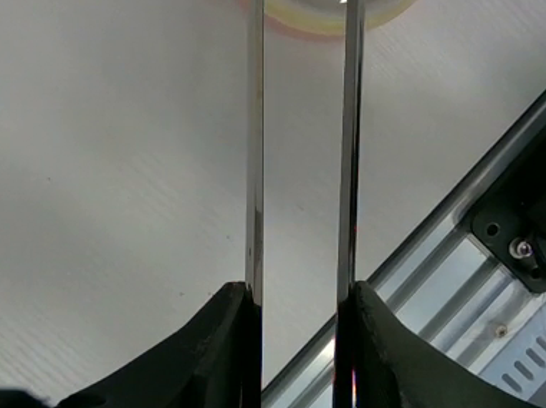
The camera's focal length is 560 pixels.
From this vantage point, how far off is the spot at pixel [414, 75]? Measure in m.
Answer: Roughly 0.316 metres.
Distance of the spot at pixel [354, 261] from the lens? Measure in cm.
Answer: About 32.6 centimetres from the camera.
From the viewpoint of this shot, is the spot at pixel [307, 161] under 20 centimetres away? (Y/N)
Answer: N
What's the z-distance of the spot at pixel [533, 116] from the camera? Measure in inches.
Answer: Its depth is about 12.8 inches.
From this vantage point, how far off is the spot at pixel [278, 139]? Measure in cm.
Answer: I'd estimate 31.3 centimetres.
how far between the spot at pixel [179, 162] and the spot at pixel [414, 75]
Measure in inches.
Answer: About 5.5 inches.
